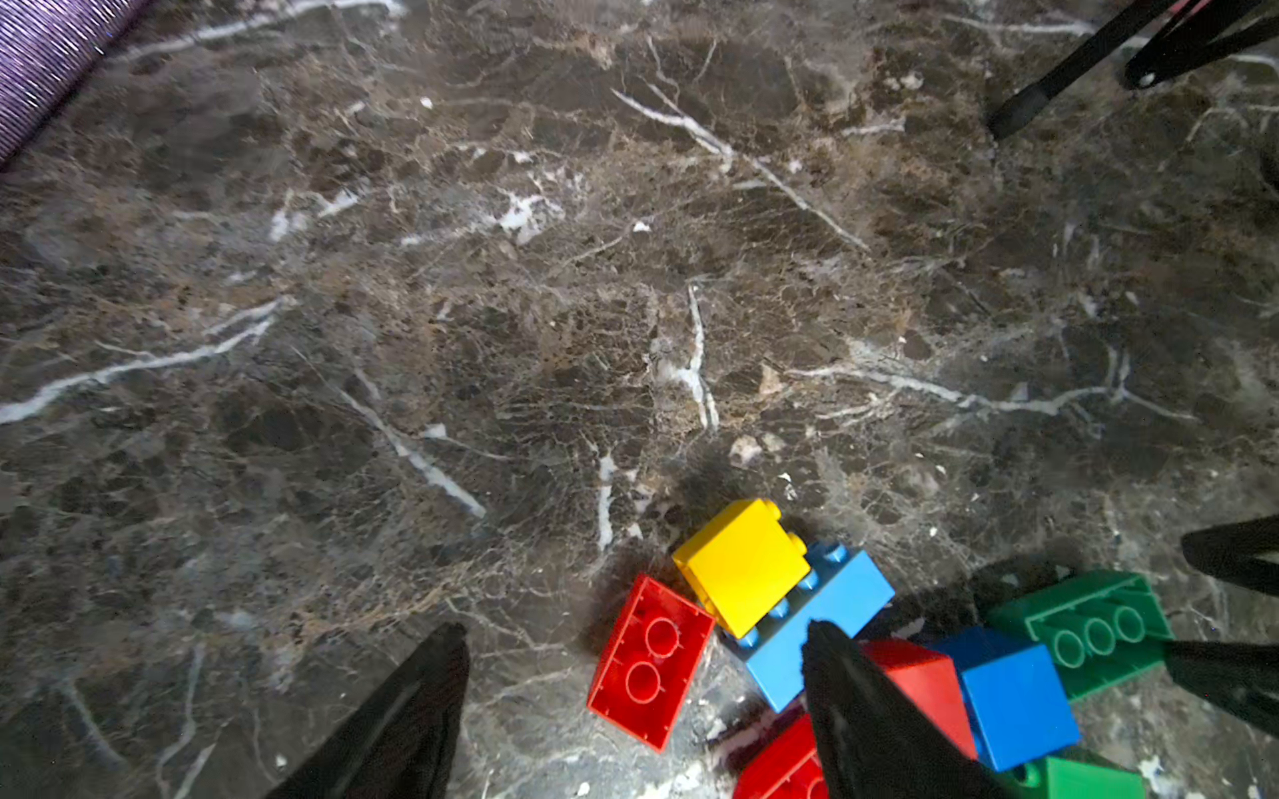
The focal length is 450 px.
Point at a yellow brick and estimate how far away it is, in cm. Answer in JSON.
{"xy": [743, 561], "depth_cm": 17.2}
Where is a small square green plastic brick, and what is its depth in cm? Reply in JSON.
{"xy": [1099, 622], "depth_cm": 19.2}
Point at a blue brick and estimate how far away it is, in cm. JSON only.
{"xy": [1014, 694], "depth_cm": 17.1}
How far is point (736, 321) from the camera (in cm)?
23.3
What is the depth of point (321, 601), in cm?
18.3
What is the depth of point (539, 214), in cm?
23.8
